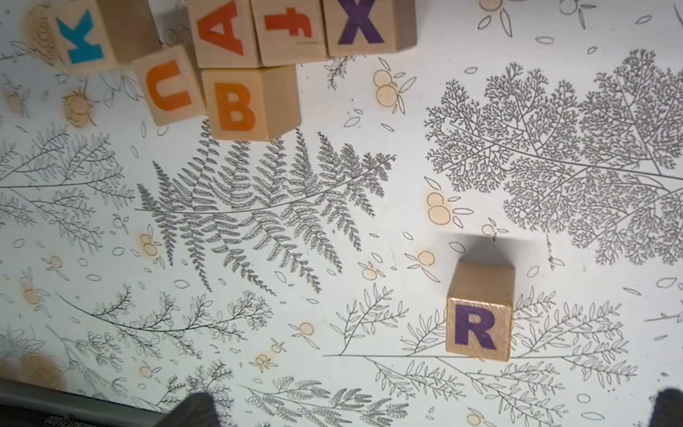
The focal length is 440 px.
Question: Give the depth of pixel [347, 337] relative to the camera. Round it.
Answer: Approximately 27 cm.

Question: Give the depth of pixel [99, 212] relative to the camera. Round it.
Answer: Approximately 31 cm.

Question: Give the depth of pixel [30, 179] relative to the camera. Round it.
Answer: Approximately 32 cm.

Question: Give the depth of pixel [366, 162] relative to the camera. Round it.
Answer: Approximately 22 cm.

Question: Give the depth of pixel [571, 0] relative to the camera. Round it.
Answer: Approximately 16 cm.

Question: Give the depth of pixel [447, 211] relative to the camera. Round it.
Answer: Approximately 21 cm.

